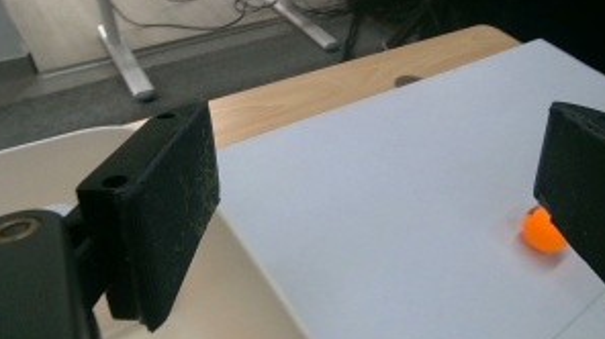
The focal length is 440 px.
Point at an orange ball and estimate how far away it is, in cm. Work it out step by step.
Location: (540, 233)
Endpoints: (528, 214), (553, 251)
Size in the image = √((553 − 528)² + (251 − 214)²) = 45 px
Actual size ≈ 3.5 cm
Depth = focal length × actual size / size in the image = 440 × 3.5 / 45 = 34.2 cm
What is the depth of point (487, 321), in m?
0.323
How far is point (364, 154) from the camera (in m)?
0.442
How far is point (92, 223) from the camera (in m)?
0.071
